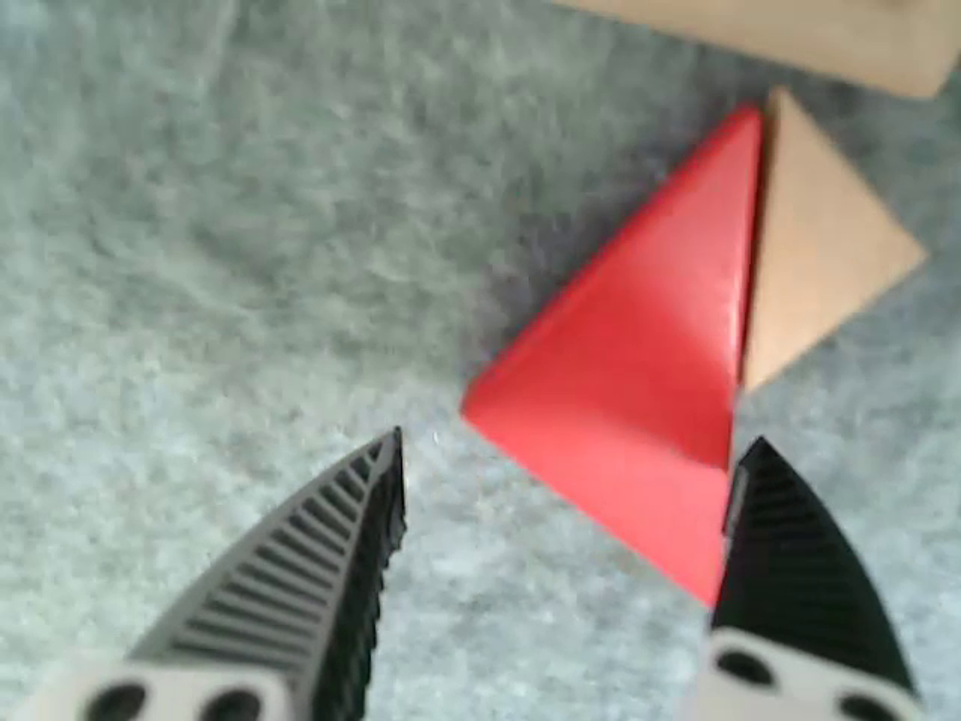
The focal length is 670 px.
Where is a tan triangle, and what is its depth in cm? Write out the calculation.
Position in the image: (817, 271)
Edges: (757, 239), (924, 254)
Size in pixels = √((924 - 757)² + (254 - 239)²) = 168 px
Physical size ≈ 2.8 cm
Depth = focal length × physical size / size in pixels = 670 × 2.8 / 168 = 11.2 cm
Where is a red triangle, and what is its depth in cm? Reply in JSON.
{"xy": [644, 404], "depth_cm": 12.4}
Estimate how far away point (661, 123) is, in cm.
11.4
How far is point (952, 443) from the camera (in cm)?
13.4
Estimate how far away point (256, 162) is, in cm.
12.4
